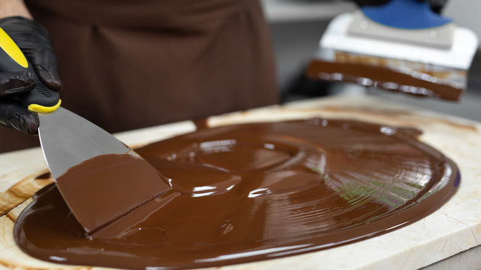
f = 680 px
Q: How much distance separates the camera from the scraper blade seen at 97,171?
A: approximately 20.4 inches
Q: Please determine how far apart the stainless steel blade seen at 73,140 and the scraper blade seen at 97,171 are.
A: approximately 1.2 inches
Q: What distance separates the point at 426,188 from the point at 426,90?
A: approximately 8.5 inches
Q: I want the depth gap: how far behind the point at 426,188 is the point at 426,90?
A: approximately 7.4 inches
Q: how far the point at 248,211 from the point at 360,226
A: approximately 3.4 inches
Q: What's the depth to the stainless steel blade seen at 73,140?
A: approximately 20.4 inches
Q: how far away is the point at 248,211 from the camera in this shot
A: approximately 20.5 inches
